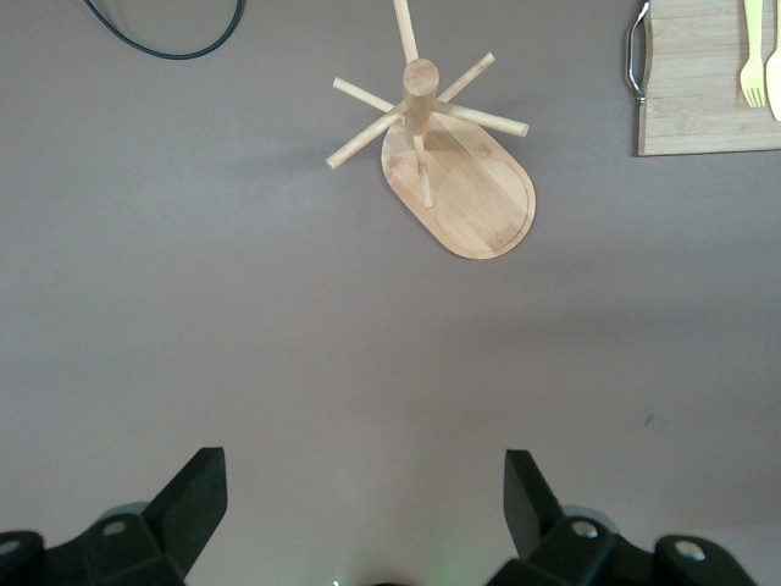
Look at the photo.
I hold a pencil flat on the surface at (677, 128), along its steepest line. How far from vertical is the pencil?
89°

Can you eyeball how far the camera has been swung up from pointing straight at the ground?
10°

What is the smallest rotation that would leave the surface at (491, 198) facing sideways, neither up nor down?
90°

